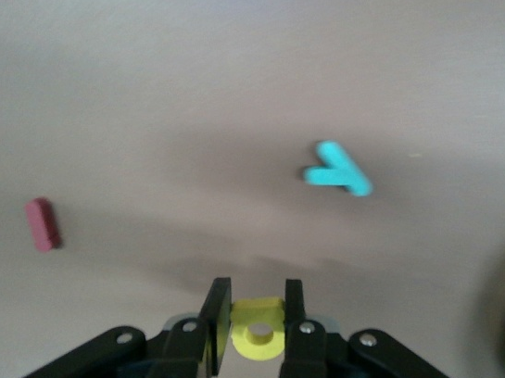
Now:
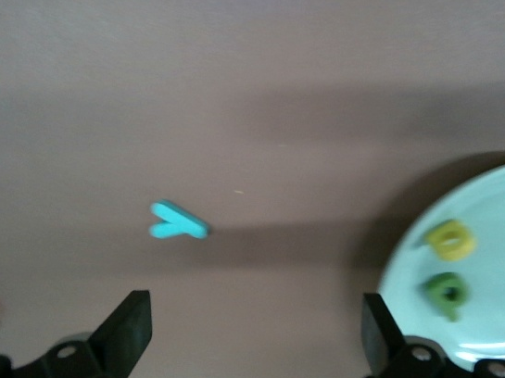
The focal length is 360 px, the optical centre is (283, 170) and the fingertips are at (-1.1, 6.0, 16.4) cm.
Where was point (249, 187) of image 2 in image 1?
[428, 153]
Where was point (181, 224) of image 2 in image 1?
[345, 173]
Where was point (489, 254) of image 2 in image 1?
out of view
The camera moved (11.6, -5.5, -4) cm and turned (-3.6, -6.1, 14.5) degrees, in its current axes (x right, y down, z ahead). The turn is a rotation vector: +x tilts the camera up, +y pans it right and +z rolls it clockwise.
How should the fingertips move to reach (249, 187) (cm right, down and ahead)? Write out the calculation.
In image 1: (428, 153)
Lens distortion: small
Without the rotation = (428, 153) rotated by (3.6, 6.1, -14.5) degrees = (463, 86)
Parallax in x = 463 - 249 = 214 px
Pixels from centre = 463 - 283 = 180 px
Depth = (focal length * move right - pixels from centre * move ahead) / parallax = (360 * 11.6 - 180 * (-4)) / 214 = (4176 - (-720)) / 214 = 4896 / 214 = 22.9 cm
Right of the camera = (x - centre x) * depth / focal length = (249 - 283) * 22.9 / 360 = -2.2 cm
Down from the camera = (y - centre y) * depth / focal length = (187 - 170) * 22.9 / 360 = 1.1 cm
From the fingertips = (right, down, depth) - fingertips = (-2.2, 1.1, 22.9) - (-1.1, 6.0, 16.4) = (-1.1, -4.9, 6.5) cm
Is that point where the fingertips would close? no
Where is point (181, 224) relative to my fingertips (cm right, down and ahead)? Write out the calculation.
In image 1: (345, 173)
Lens distortion: small
Without the rotation = (345, 173) rotated by (3.6, 6.1, -14.5) degrees = (381, 129)
Parallax in x = 381 - 181 = 200 px
Pixels from centre = 381 - 283 = 98 px
Depth = (focal length * move right - pixels from centre * move ahead) / parallax = (360 * 11.6 - 98 * (-4)) / 200 = (4176 - (-392)) / 200 = 4568 / 200 = 22.8 cm
Right of the camera = (x - centre x) * depth / focal length = (181 - 283) * 22.8 / 360 = -6.5 cm
Down from the camera = (y - centre y) * depth / focal length = (224 - 170) * 22.8 / 360 = 3.4 cm
From the fingertips = (right, down, depth) - fingertips = (-6.5, 3.4, 22.8) - (-1.1, 6.0, 16.4) = (-5.4, -2.6, 6.4) cm
Is that point where the fingertips would close? no
